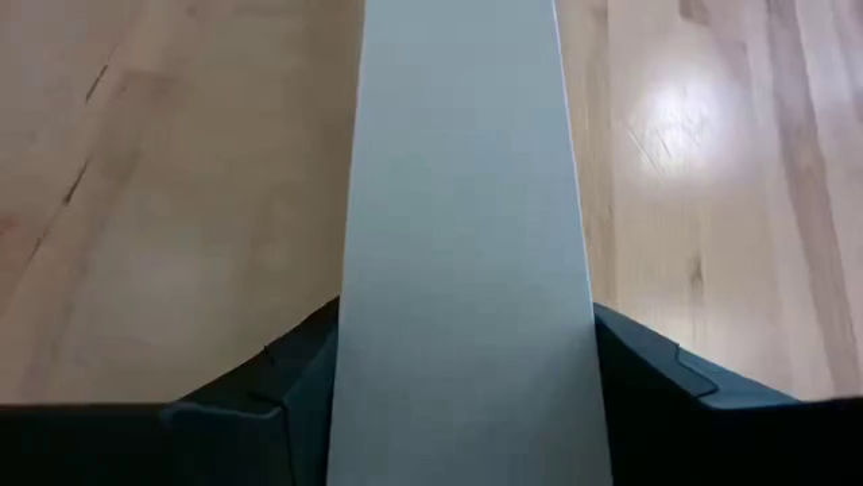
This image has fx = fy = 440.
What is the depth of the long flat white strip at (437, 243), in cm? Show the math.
Actual span ≈ 4.6 cm
Edges: (345, 243), (584, 243)
Span in pixels = 584 − 345 = 239 px
Distance from the camera = focal length × actual span ÷ span in pixels = 440 × 4.6 ÷ 239 = 8.5 cm
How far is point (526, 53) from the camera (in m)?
0.103
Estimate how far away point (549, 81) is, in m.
0.100
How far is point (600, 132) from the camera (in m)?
0.183
